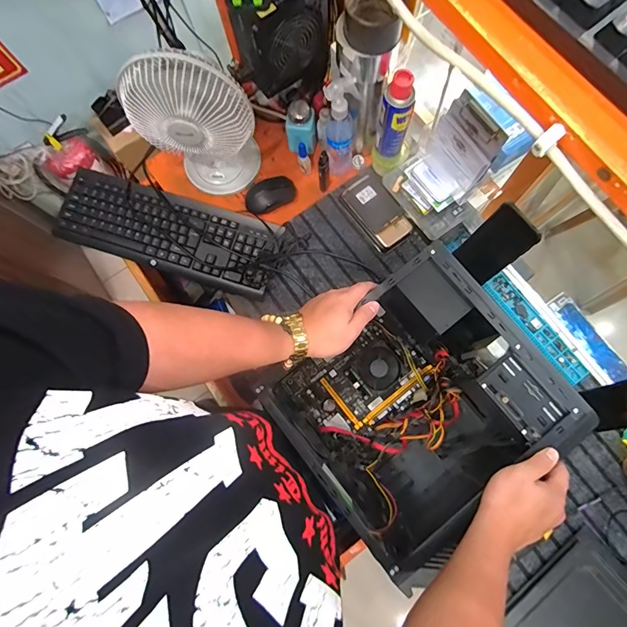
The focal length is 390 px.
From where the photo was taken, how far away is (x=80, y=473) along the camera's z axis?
222mm

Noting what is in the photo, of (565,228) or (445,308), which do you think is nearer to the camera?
(445,308)

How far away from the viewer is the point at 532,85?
24.3 cm

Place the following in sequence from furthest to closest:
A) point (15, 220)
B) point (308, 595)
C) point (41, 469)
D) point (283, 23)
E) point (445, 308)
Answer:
point (15, 220) → point (283, 23) → point (445, 308) → point (308, 595) → point (41, 469)

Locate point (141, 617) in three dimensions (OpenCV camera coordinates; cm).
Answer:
(-9.2, 16.3, 21.3)

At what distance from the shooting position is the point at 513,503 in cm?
44.8

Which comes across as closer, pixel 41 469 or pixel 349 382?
pixel 41 469

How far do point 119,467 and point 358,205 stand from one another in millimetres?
623

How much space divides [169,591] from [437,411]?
1.629 feet

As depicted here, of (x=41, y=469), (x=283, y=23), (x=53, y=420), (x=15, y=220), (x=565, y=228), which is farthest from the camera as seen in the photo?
(x=565, y=228)

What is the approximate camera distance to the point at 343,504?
1.694ft

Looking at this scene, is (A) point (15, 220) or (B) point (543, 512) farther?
(A) point (15, 220)

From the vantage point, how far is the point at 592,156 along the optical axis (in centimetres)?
23.4

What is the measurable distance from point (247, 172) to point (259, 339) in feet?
1.501

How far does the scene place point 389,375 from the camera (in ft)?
2.121

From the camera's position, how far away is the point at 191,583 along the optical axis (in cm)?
25.1

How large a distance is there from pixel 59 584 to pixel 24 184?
154.5 cm

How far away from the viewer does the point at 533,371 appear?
53.3 cm

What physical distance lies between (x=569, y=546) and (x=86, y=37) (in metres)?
1.649

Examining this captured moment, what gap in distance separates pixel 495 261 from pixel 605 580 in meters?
0.546

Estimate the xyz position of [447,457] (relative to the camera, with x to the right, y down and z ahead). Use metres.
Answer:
(0.227, 0.244, 0.651)

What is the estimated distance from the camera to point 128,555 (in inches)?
8.54

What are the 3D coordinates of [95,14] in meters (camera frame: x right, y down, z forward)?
(-0.589, -0.811, 1.096)
